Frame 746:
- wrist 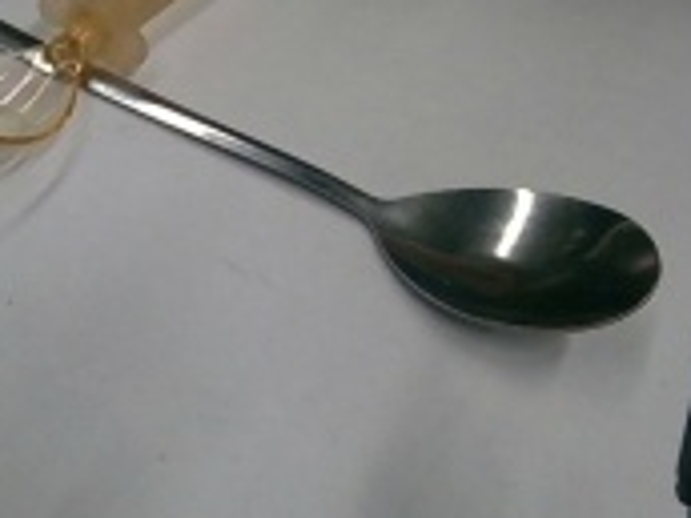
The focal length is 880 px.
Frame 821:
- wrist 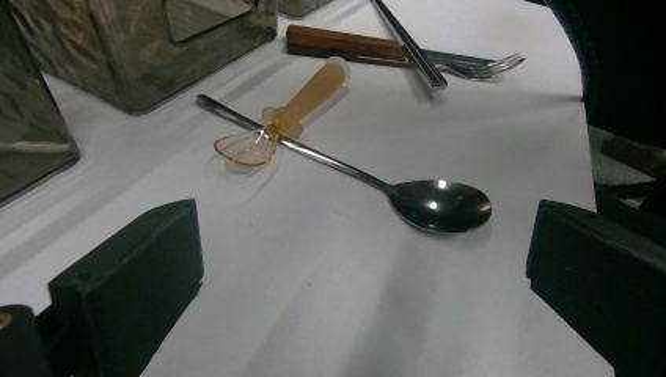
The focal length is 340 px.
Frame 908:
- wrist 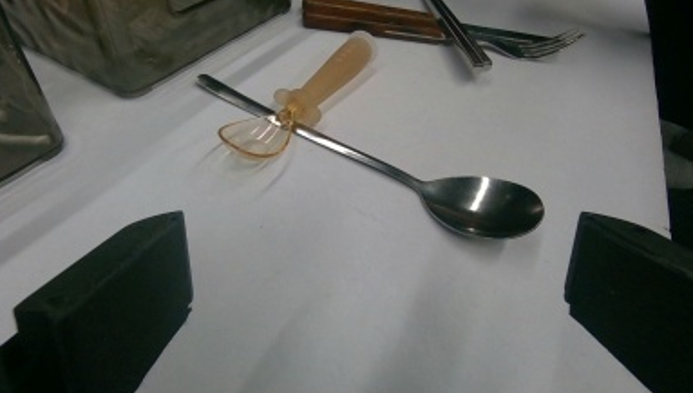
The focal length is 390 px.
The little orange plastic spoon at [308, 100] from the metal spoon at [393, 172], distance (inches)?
2.4in

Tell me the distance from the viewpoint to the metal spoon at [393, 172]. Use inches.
7.4in

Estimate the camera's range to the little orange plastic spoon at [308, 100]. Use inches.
8.2in

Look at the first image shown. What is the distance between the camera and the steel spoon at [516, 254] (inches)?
6.8in

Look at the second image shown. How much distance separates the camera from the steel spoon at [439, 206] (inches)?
6.8in

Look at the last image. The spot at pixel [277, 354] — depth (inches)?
5.1in

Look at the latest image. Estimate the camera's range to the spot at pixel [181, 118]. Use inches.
7.7in

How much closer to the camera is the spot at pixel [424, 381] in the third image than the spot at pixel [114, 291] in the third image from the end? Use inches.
1.0in

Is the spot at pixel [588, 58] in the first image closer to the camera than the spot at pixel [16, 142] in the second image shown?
No

